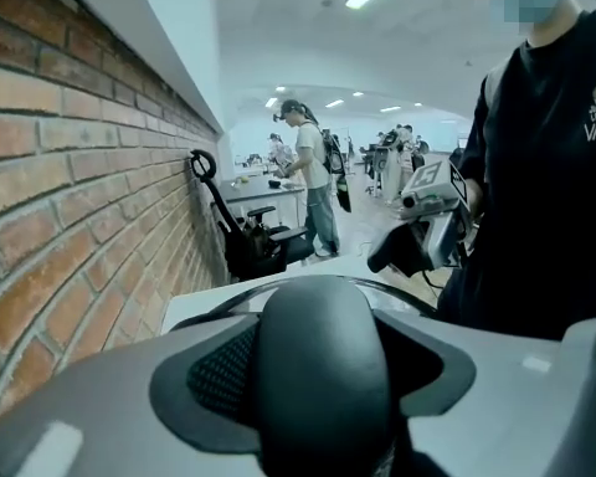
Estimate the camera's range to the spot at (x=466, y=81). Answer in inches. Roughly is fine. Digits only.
92
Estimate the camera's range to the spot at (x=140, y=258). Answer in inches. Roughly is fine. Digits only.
16
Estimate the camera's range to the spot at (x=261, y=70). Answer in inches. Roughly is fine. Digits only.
84
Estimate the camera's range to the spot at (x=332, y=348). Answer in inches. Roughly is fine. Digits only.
3
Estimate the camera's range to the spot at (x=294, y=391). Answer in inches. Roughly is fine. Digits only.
3
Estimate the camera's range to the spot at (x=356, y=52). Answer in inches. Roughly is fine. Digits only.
83
